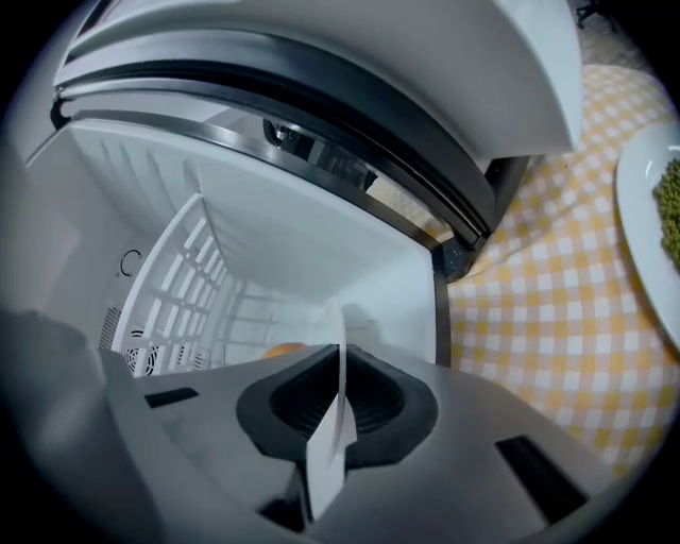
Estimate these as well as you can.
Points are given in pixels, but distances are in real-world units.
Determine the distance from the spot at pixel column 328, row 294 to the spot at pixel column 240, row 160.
Around 18.2 cm.
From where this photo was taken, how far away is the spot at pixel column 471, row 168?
About 6.6 cm.
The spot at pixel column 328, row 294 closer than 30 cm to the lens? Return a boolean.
True
